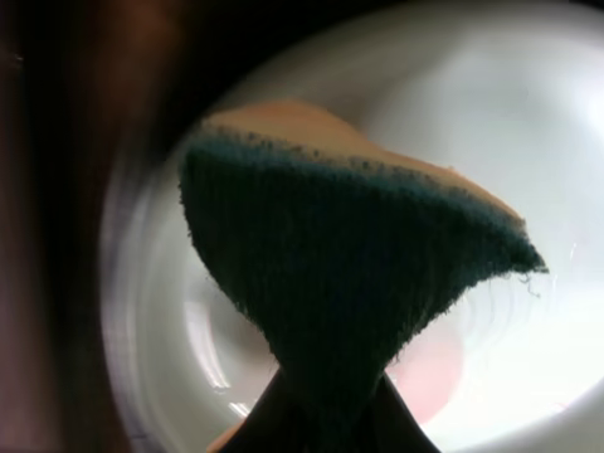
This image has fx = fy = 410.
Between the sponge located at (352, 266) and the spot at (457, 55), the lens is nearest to the sponge located at (352, 266).
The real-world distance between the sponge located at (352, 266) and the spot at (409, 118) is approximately 5cm.
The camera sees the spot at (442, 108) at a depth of 9cm.
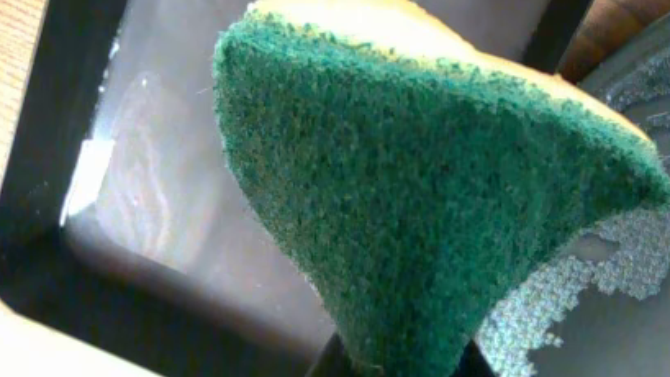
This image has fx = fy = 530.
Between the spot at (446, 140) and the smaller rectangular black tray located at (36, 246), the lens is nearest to the spot at (446, 140).
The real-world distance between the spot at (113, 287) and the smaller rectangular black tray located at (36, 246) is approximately 4cm.
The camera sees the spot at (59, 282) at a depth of 28cm.
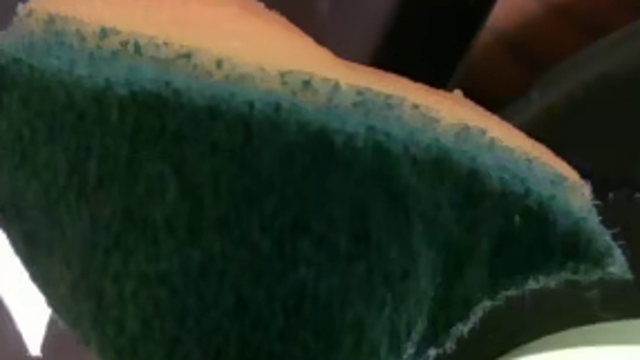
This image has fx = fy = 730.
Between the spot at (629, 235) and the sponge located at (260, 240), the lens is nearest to the sponge located at (260, 240).
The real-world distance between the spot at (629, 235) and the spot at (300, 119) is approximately 21cm.
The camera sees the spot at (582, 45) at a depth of 22cm.
